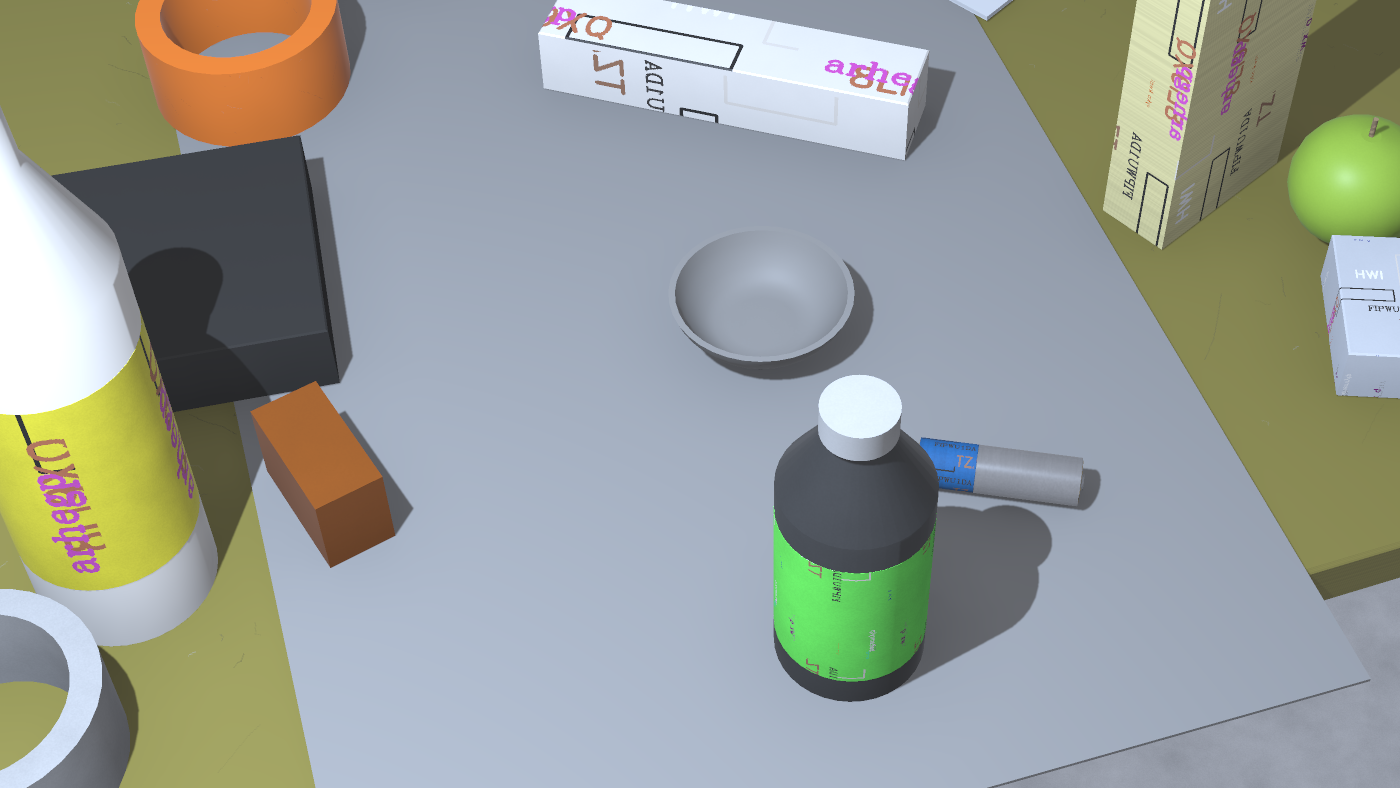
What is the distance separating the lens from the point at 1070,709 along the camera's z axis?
873 millimetres

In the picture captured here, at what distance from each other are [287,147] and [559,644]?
0.30m

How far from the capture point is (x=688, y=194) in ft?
3.51

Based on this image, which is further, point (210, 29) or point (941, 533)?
point (210, 29)

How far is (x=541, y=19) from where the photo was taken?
1.16 metres

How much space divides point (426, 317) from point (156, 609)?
0.20 metres

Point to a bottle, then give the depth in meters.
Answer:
[853,546], 0.799 meters

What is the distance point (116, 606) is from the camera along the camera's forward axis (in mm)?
886

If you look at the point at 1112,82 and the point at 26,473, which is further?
the point at 1112,82

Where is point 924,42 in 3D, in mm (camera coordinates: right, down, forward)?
(117, -184, 1138)

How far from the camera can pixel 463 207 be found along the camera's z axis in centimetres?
106.7

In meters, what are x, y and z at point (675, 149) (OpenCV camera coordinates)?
(-0.012, -0.122, 1.090)

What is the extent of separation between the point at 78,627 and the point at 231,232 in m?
0.23

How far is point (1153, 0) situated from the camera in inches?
37.41

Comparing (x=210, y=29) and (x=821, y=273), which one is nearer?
(x=821, y=273)

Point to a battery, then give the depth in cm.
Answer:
(1006, 471), 92.8 cm

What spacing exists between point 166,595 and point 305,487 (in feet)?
0.23

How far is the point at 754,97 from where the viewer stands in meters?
1.08

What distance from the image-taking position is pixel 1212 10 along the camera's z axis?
0.93 metres
